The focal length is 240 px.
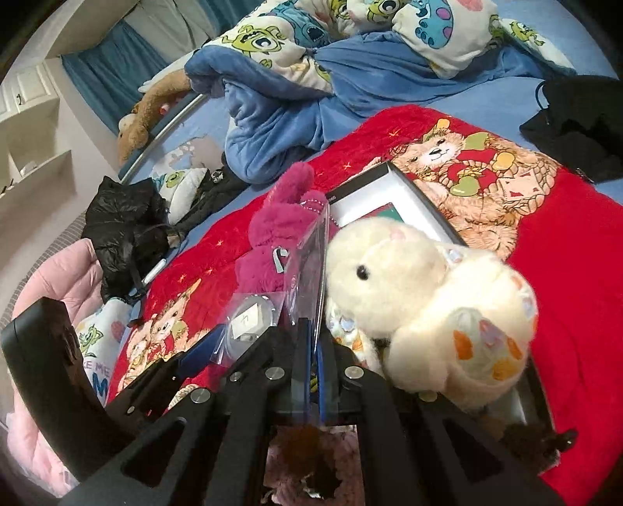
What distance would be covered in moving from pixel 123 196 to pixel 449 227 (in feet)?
4.354

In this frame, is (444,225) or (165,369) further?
(444,225)

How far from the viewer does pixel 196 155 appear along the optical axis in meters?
1.048

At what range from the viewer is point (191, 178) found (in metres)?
1.019

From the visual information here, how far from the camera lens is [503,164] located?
18.2 cm

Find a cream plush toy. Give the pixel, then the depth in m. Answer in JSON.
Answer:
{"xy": [428, 296], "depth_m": 0.077}

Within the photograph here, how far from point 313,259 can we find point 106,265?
99.8 centimetres

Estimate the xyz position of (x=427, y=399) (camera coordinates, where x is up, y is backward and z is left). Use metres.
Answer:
(-0.045, -0.063, -0.039)

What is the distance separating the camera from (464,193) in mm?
204

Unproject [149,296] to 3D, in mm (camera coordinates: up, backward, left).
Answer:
(-100, -608, 494)

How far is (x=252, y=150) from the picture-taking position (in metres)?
0.615

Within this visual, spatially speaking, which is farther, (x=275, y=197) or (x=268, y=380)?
(x=275, y=197)

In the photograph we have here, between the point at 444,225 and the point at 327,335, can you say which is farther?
the point at 444,225

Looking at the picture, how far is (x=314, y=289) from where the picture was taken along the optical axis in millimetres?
123

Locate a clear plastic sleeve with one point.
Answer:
(308, 265)

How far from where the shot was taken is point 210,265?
0.483m

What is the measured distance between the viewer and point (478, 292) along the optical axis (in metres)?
0.071

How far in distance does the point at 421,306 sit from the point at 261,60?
685 mm

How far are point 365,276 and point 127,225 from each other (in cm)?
108.7
